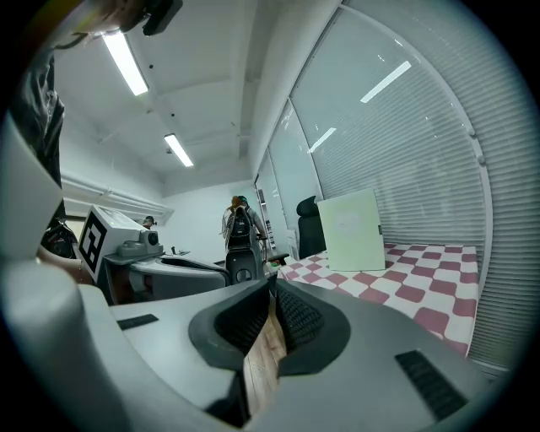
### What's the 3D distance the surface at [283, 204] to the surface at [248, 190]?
about 217.0 centimeters

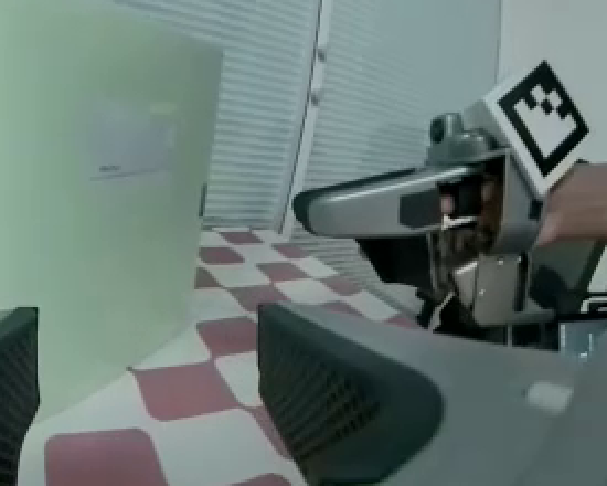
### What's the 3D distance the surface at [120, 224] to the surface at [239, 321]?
about 25.9 centimeters

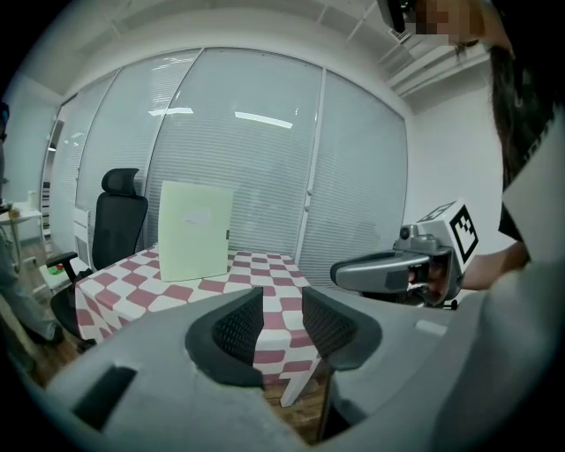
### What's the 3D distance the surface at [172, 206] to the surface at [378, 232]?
about 141.1 centimeters

